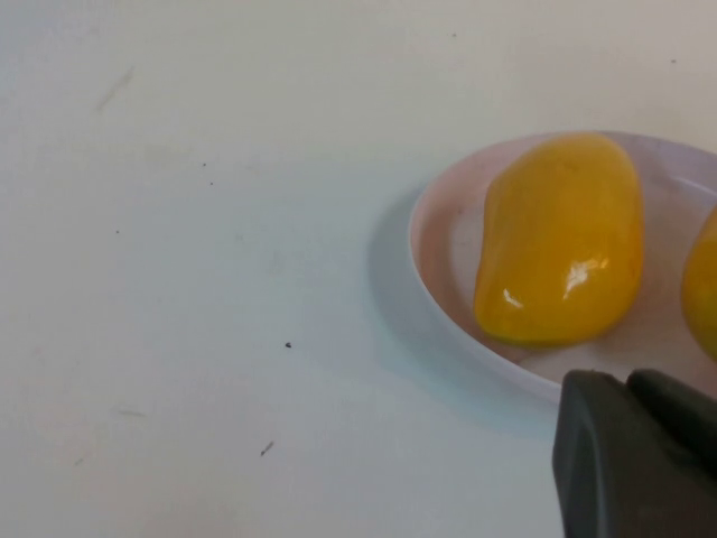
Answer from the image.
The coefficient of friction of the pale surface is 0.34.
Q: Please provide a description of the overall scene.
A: A pale, scuffed surface with small dark marks fills most of the view. On the right, a shallow pinkish dish holds a glossy yellow-orange item, with a second one partly cut off by the edge of the frame. Dark gripper fingers appear in the lower right corner.
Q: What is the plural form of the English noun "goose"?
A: The plural form of "goose" is "geese".
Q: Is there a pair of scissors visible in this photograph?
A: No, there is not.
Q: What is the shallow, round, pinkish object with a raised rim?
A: A plate.
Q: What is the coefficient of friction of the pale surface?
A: The coefficient of friction of the pale surface is 0.34.
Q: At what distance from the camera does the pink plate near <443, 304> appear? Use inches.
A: Depth: 11.6 in.
